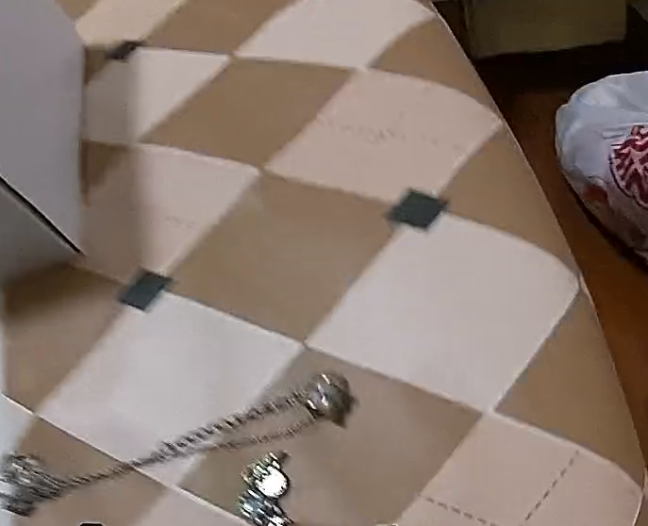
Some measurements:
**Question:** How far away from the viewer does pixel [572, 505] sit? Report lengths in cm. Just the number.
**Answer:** 12.3

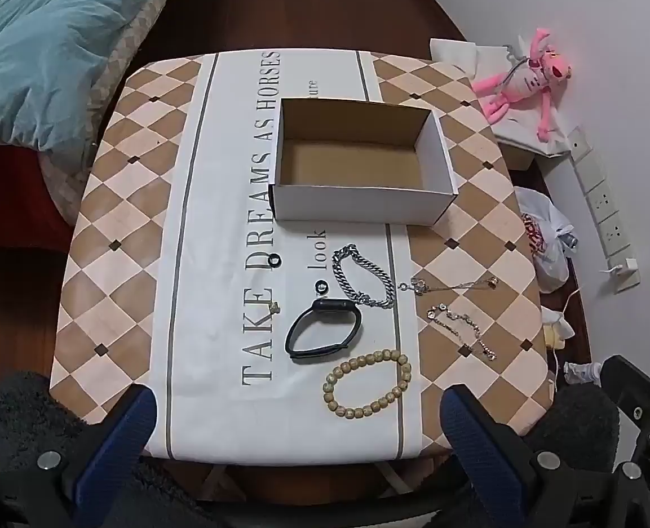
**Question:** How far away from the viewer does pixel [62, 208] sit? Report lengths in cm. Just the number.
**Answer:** 46.2

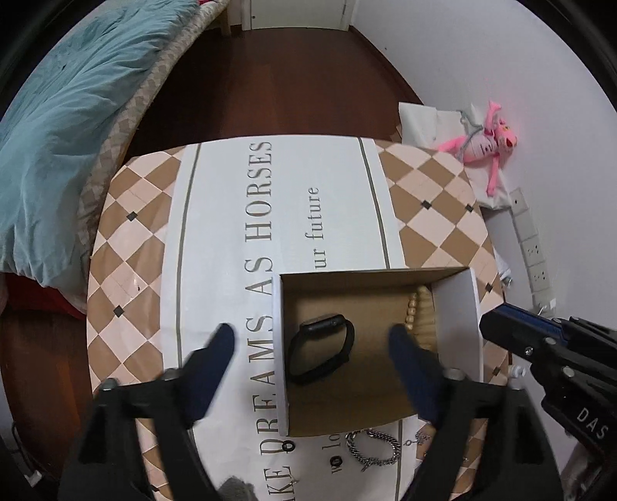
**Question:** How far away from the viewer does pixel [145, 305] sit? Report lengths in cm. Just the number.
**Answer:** 20.9

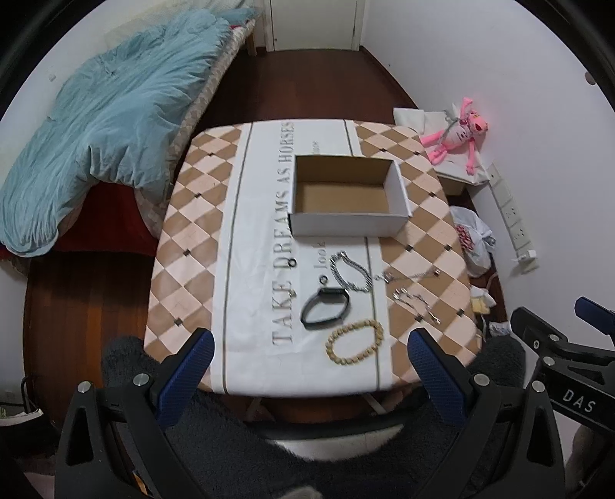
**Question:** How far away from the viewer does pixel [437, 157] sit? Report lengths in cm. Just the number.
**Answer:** 78.9

